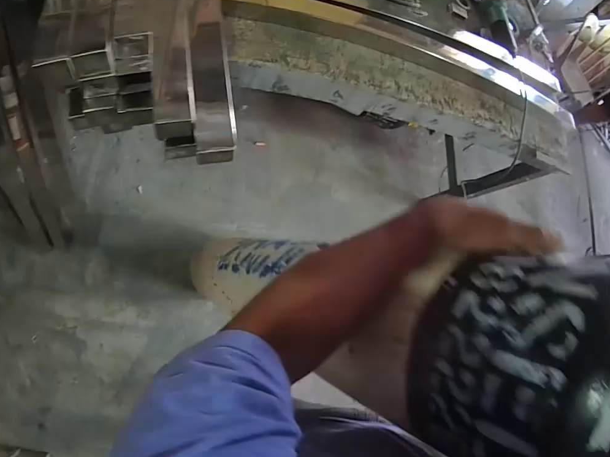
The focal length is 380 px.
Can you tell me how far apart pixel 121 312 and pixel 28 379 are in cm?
44.3

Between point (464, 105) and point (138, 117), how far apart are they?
2.220ft

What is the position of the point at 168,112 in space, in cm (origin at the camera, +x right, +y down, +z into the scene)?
(-16.5, -14.6, 42.9)

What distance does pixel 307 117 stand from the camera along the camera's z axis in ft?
4.96

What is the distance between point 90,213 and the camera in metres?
1.16

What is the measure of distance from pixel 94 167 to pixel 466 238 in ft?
4.11

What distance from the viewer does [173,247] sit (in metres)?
1.26

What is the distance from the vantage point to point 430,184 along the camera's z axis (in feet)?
5.20

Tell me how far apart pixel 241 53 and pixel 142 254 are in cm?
83.7

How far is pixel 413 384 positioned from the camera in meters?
0.28

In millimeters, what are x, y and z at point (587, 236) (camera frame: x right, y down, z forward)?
(1921, -13, 2055)

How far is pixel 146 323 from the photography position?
1.17m

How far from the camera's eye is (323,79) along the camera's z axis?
27.67 inches

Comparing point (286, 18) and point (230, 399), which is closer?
point (230, 399)

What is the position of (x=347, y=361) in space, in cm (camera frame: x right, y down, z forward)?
(4.5, 13.8, 37.7)

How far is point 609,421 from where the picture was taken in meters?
0.15

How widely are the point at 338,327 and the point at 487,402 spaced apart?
0.14 m

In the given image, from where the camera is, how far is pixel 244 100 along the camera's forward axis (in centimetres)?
140.8

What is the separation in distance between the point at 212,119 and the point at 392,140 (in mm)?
1320
